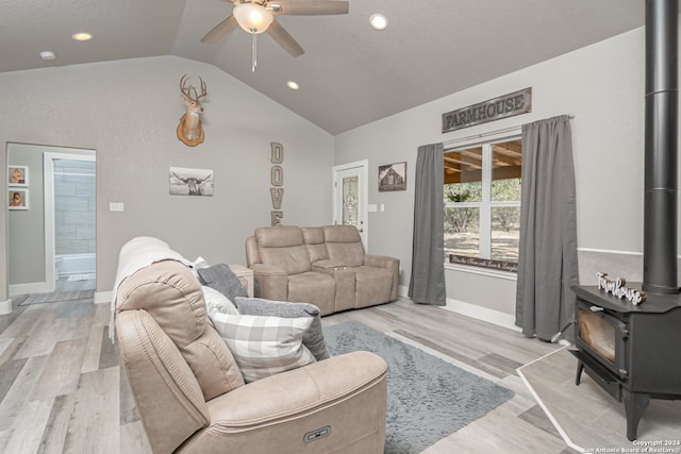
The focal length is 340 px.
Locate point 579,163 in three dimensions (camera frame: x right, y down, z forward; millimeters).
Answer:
(2116, -566, 2973)

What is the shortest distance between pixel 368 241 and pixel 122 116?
3.92 meters

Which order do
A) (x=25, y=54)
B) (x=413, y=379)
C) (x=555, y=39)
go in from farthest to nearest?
(x=25, y=54)
(x=555, y=39)
(x=413, y=379)

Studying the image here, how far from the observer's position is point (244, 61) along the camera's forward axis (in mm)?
4738

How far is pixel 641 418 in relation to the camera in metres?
1.91

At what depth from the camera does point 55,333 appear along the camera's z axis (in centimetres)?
329

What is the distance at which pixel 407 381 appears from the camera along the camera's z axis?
233 cm

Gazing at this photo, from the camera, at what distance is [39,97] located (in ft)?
13.3

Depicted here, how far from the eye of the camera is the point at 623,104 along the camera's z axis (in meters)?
2.69

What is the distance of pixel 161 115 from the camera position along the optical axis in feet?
15.6

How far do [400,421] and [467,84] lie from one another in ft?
11.5

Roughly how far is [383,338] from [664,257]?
210 cm

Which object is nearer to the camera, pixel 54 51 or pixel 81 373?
pixel 81 373

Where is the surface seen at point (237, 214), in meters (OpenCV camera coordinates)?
(-1.64, -0.20, 5.35)

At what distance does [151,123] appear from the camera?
4.68m

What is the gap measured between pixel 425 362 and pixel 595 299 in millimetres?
1226

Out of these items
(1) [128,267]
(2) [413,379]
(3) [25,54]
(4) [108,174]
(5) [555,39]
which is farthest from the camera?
(4) [108,174]

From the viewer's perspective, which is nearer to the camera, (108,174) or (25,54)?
(25,54)

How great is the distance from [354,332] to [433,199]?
6.46 ft

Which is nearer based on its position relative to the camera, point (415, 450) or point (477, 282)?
point (415, 450)

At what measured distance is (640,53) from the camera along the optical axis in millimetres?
2584

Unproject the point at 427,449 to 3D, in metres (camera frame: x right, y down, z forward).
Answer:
(0.43, 1.11, 1.68)

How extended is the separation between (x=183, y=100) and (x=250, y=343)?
15.0ft
